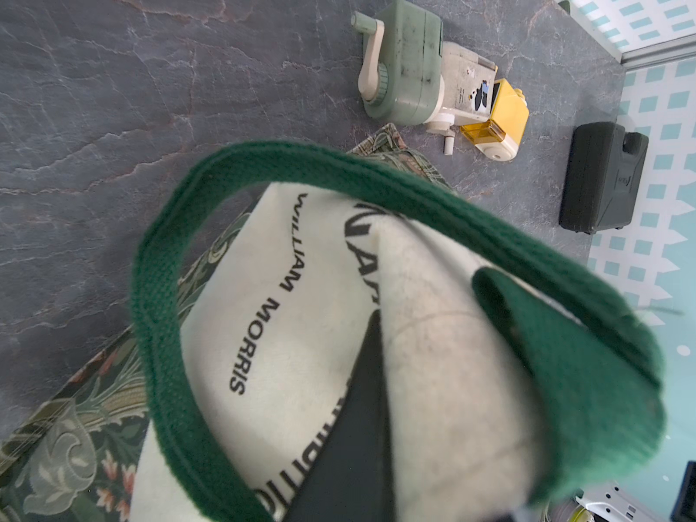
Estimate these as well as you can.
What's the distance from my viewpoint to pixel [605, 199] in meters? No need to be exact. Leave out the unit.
0.54
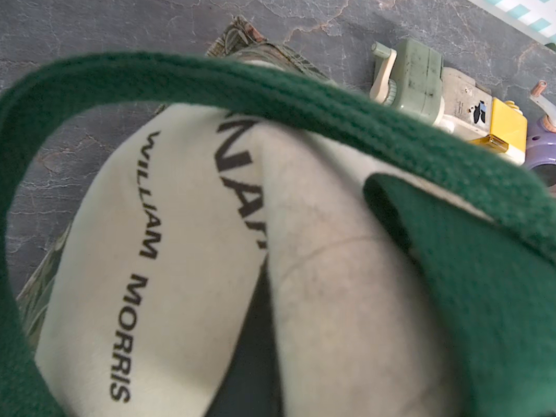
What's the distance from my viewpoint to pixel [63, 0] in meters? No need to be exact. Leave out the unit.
0.27
